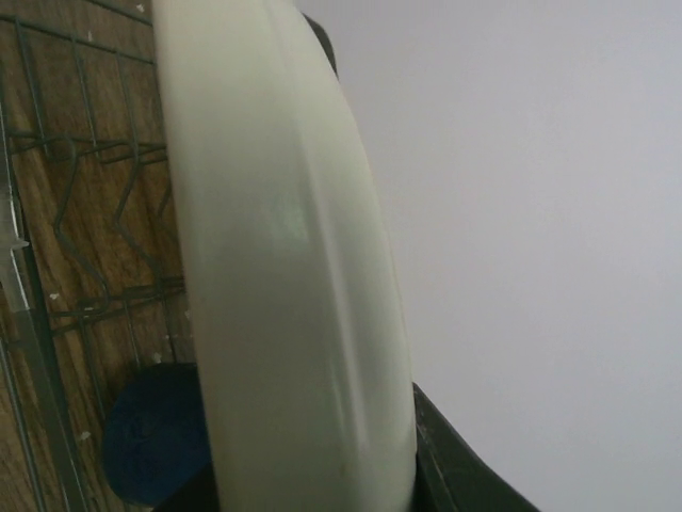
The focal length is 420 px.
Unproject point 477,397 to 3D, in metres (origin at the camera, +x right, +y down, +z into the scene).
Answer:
(0.190, 0.193, 0.564)

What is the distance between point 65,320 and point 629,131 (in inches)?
19.93

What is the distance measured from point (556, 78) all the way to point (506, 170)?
102 millimetres

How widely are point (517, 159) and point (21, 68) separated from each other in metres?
0.442

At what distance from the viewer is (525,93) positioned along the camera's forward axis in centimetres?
43.8

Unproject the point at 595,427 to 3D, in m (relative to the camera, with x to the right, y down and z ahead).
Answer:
(0.314, 0.210, 0.505)

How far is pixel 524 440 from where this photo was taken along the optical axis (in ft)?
1.810

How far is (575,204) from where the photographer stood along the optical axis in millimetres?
446

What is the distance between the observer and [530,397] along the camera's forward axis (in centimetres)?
53.2

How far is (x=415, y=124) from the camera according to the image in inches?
19.65

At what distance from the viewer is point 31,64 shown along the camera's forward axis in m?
0.243

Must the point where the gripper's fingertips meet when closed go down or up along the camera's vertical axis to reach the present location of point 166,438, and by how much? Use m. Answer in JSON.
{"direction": "down", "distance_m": 0.066}

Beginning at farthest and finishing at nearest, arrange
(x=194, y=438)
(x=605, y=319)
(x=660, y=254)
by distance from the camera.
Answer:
(x=605, y=319) → (x=660, y=254) → (x=194, y=438)

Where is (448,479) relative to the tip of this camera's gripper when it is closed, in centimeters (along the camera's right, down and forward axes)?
(1.3, -0.5, -4.1)

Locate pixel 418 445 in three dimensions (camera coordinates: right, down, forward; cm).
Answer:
(1.2, 2.9, 6.3)

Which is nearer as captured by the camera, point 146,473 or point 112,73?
point 146,473

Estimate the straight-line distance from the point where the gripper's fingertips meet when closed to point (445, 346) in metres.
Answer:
0.498

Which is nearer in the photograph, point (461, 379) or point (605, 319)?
point (605, 319)

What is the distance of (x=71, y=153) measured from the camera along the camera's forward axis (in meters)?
0.259

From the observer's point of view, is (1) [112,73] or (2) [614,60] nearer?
(1) [112,73]

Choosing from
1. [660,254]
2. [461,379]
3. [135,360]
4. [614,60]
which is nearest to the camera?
[135,360]

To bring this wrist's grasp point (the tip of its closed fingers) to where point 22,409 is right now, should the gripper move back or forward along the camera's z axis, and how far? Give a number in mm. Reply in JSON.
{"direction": "forward", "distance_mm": 131}

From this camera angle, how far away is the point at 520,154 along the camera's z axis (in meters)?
0.457

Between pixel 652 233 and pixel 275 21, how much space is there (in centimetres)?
48.8

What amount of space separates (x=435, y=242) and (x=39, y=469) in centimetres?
43.9

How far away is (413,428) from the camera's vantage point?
0.065 meters

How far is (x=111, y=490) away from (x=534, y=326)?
0.457m
